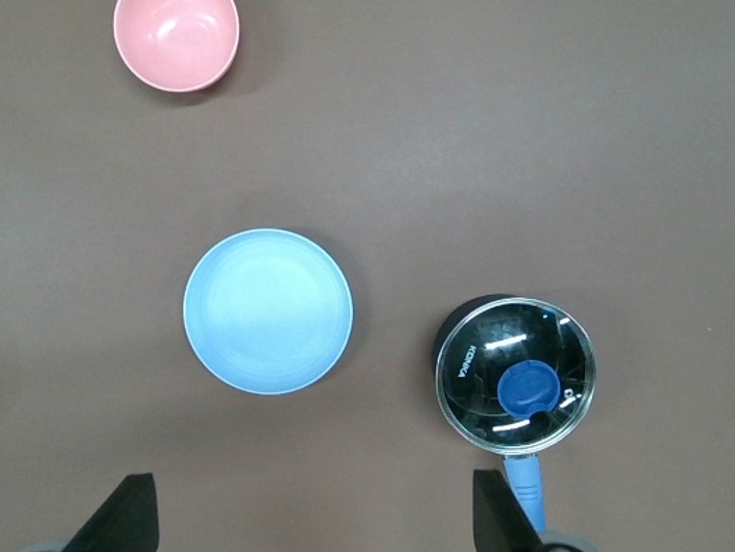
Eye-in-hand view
<question>What's the camera's distance to the spot at pixel (712,484)? Round it. Reply in plain English.</question>
<answer>Roughly 68 centimeters.</answer>
<question>depth check: the spot at pixel (141,495) beyond the spot at pixel (503,285)?</question>
<answer>No</answer>
<question>In this picture, how far from the camera is the spot at pixel (227,66)? Round it. Reply in plain English.</question>
<answer>59 centimeters, roughly.</answer>
<question>What's the distance to the spot at pixel (570,362) from the camera position? Round it. Reply in plain English.</question>
<answer>Somewhere near 61 centimeters.</answer>
<question>Depth of the spot at pixel (610,138) from the viewer? Round it. Reply in plain English.</question>
<answer>Roughly 64 centimeters from the viewpoint.</answer>
